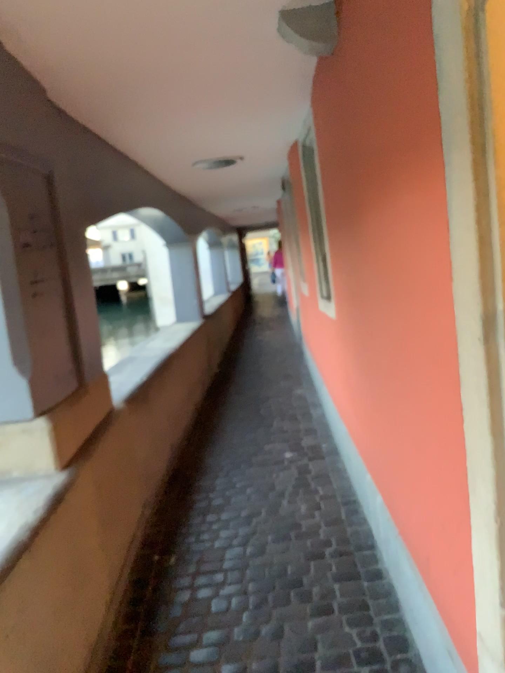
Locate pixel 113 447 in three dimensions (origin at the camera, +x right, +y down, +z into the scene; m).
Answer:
(-0.62, 0.53, 2.56)

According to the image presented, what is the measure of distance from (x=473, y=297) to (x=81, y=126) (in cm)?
235

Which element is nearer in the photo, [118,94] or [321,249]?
[118,94]

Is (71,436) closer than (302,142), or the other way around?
(71,436)

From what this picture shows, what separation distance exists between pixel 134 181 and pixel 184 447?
6.21 ft

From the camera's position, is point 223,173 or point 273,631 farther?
point 223,173

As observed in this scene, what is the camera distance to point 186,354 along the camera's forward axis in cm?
495

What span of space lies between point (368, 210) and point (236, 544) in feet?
5.56

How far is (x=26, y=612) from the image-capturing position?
148cm

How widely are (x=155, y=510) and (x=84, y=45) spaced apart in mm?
2273

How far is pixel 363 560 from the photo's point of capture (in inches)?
93.7

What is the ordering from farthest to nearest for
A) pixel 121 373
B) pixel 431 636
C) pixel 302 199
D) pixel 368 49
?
1. pixel 302 199
2. pixel 121 373
3. pixel 431 636
4. pixel 368 49

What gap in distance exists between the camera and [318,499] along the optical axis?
9.81 feet

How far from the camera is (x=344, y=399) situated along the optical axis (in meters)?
3.02

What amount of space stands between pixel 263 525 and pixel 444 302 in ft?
6.39

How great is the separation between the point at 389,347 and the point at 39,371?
48.3 inches

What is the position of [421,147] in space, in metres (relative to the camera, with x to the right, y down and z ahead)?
(0.35, -0.37, 1.16)

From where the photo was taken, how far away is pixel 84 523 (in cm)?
200

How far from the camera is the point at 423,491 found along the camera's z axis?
59.4 inches

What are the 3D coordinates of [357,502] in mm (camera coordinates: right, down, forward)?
(523, 851, 2785)

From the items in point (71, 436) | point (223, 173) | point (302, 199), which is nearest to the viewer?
point (71, 436)

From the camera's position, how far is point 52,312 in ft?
7.22

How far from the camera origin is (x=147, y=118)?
276cm
